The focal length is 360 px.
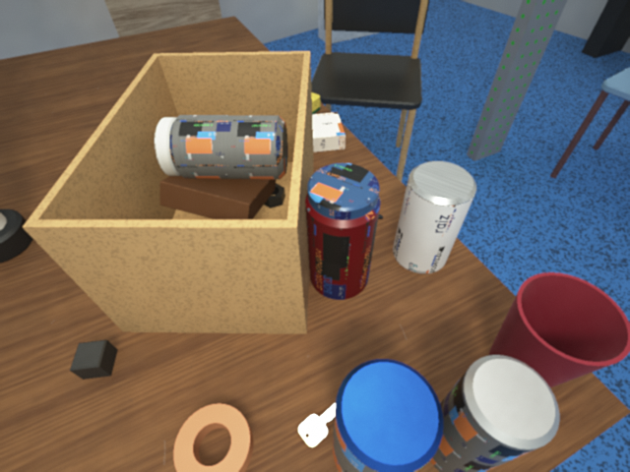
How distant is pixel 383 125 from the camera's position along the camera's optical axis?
6.694ft

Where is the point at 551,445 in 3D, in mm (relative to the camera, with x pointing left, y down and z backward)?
(-205, 182, -307)

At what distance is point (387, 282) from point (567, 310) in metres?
0.17

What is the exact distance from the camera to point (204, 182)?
40.9cm

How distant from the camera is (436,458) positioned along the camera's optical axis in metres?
0.28

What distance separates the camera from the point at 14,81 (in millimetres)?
788

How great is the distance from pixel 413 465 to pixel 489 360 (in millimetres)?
78

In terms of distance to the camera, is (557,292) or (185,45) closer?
(557,292)

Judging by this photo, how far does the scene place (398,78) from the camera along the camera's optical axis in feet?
4.71

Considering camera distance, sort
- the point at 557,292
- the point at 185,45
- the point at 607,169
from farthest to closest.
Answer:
1. the point at 607,169
2. the point at 185,45
3. the point at 557,292

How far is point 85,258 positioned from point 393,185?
0.40m

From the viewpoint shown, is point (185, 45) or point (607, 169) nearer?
point (185, 45)

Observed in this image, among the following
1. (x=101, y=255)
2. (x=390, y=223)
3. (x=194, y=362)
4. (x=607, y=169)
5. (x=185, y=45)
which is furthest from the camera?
(x=607, y=169)

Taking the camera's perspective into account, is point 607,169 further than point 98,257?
Yes

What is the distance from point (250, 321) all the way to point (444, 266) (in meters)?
0.24

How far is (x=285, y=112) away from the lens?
504 mm

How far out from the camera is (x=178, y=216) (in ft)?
1.63

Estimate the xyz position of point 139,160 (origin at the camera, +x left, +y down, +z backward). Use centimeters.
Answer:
(20.0, -8.6, -40.5)

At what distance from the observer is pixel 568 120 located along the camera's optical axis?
6.657ft

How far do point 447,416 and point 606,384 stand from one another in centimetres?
120.5

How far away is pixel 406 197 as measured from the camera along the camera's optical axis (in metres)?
0.37

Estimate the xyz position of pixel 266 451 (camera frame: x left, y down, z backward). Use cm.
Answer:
(4.2, 18.8, -31.0)

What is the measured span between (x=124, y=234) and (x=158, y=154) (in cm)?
13.7
